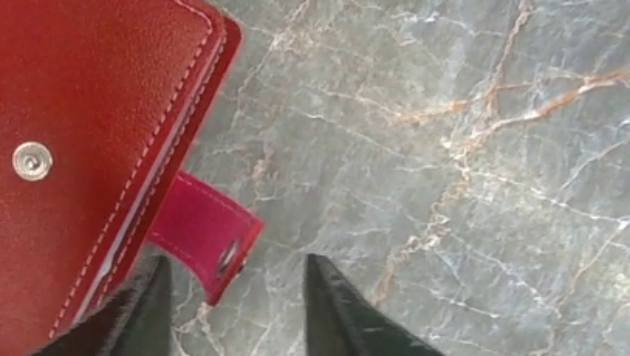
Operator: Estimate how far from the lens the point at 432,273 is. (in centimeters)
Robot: 19.9 centimeters
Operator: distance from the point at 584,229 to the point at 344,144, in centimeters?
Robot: 7.8 centimeters
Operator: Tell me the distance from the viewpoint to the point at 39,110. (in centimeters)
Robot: 14.8 centimeters
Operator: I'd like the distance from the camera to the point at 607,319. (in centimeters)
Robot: 21.4 centimeters
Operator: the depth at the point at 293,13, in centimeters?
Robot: 18.1 centimeters
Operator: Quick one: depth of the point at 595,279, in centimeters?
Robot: 21.1 centimeters
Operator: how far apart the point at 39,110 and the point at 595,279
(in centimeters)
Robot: 16.7 centimeters
